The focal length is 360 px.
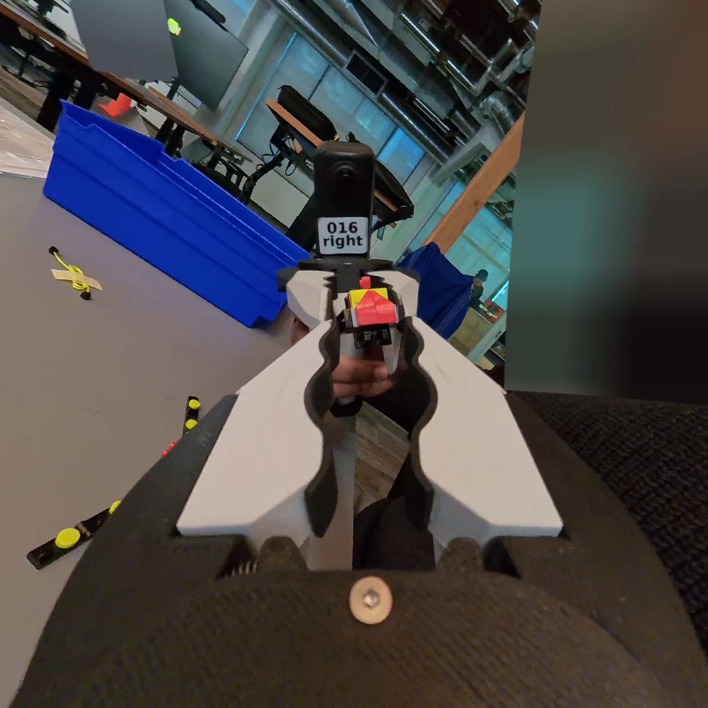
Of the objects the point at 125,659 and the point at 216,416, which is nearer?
the point at 125,659

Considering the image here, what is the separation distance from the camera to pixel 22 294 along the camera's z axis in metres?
0.281

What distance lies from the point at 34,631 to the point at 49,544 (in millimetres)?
32

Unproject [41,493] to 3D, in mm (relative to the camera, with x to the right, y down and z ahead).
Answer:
(-147, 67, 180)

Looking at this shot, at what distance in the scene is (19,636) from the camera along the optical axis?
5.41 inches

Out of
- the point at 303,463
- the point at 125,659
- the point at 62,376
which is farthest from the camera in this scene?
the point at 62,376

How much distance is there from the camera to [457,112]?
4398 millimetres

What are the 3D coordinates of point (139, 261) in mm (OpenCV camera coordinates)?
(-251, -110, 444)

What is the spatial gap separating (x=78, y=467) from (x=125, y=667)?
0.196m

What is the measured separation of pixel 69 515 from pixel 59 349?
0.431ft

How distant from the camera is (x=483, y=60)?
11.246ft

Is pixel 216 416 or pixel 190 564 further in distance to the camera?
pixel 216 416

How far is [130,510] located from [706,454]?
21.2 cm

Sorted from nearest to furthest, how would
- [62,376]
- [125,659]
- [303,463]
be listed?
[125,659], [303,463], [62,376]

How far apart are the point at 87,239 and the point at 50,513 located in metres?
0.340

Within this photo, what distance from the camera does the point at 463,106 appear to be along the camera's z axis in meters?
4.300

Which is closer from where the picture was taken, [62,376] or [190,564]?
[190,564]

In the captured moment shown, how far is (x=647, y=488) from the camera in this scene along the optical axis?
150mm

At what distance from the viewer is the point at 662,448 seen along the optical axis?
6.26 inches

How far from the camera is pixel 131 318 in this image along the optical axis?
34.0 cm

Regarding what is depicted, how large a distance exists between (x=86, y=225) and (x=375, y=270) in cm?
37.6

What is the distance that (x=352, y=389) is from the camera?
282 mm

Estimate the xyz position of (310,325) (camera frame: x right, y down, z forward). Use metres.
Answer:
(-0.019, -0.013, 0.169)
